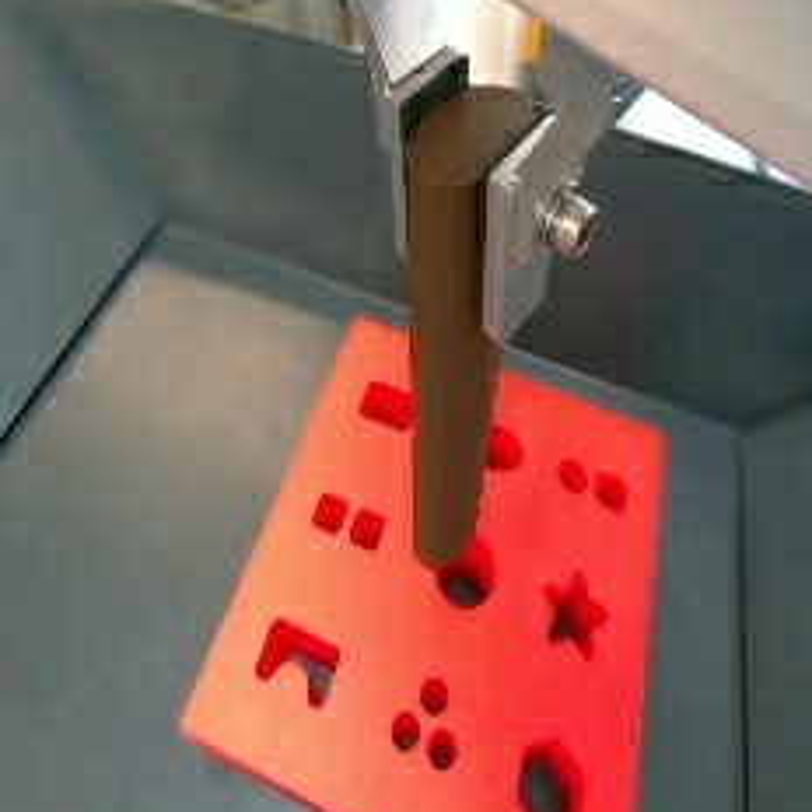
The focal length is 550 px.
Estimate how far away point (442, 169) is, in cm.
11.6
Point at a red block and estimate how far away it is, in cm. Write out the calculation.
Location: (376, 687)
Endpoints: (261, 536), (641, 679)
Apparent size = sqrt((641 - 261)^2 + (679 - 536)^2) = 406 px
Physical size ≈ 22.7 cm
Distance = focal length * physical size / apparent size = 550 * 22.7 / 406 = 30.8 cm
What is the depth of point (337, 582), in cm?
31.7
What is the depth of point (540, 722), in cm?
28.8
